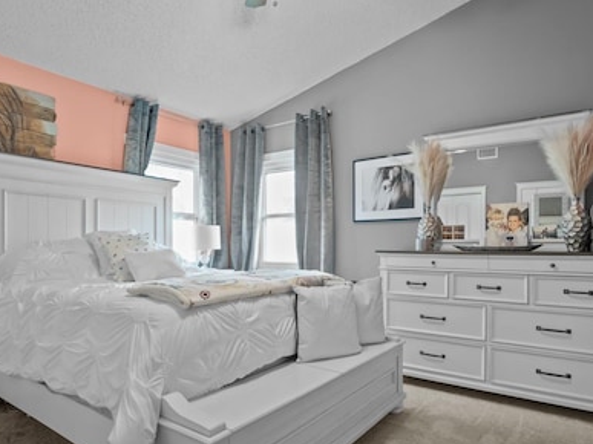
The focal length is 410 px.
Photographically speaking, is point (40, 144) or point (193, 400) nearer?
point (193, 400)

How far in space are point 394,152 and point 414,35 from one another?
1014 mm

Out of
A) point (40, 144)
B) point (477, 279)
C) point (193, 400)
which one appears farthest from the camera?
point (40, 144)

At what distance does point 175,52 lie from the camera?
3.42 m

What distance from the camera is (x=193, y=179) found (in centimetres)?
452

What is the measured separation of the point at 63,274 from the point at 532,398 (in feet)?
9.88

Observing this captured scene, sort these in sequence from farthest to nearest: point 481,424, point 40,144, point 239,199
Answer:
1. point 239,199
2. point 40,144
3. point 481,424

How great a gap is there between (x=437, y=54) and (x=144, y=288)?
121 inches

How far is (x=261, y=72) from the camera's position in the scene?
154 inches

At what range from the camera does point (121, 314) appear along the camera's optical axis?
162 centimetres

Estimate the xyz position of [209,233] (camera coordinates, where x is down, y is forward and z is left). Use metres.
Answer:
(0.12, 4.05, 0.85)

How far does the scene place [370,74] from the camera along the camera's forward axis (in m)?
3.93

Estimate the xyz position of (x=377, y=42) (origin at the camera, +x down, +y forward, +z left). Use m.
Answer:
(-1.60, 3.78, -0.73)

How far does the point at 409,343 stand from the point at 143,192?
8.55 ft

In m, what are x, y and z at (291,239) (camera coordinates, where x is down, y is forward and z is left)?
(0.20, 4.47, 0.05)

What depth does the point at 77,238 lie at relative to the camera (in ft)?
10.1

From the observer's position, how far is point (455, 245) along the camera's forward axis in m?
3.30

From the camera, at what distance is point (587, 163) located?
8.71 ft

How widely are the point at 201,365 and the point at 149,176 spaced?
101 inches

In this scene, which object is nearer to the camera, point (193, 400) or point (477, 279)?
point (193, 400)

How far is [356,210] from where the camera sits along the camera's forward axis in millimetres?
3933

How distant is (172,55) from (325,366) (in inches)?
109

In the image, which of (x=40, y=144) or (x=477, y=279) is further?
(x=40, y=144)
